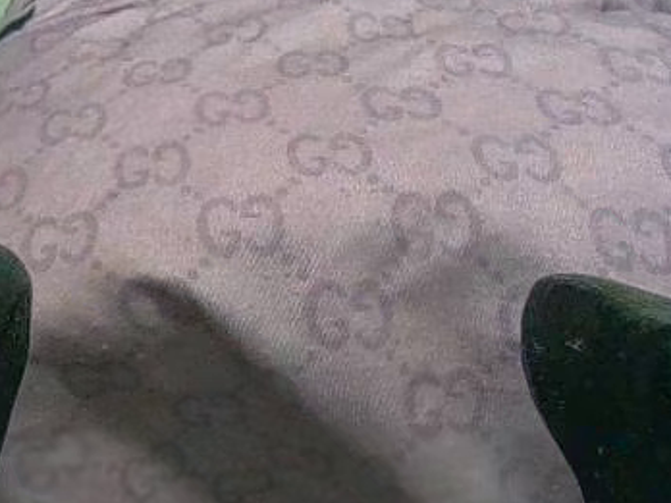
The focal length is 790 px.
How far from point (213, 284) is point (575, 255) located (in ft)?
0.217

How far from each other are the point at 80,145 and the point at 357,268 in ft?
0.222

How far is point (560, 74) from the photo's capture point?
0.178 meters

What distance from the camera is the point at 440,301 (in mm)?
148

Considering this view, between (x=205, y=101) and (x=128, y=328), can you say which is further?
(x=205, y=101)

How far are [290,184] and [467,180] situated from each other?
0.034m

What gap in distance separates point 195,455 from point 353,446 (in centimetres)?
3.6

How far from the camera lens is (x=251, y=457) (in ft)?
0.547

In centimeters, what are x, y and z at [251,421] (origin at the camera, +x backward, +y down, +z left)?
(-16.0, 3.5, 1.7)

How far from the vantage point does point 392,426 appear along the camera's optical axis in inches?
5.96

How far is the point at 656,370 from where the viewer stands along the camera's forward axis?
0.258ft

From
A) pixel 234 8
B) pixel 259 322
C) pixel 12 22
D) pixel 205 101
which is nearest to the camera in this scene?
pixel 259 322

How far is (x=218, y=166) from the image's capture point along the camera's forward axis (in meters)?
0.157

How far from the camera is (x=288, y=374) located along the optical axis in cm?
14.9

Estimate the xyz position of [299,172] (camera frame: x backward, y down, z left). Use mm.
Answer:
(-155, -15, 7)

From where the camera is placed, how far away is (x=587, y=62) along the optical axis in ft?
0.595

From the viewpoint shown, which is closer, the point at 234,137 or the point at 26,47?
the point at 234,137

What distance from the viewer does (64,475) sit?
0.544ft

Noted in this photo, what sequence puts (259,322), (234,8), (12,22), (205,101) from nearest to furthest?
(259,322)
(205,101)
(234,8)
(12,22)

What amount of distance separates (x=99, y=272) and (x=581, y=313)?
9.0 centimetres

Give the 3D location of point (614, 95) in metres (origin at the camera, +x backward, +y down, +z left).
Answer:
(-0.174, -0.033, -0.058)

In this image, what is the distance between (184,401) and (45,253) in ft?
0.135
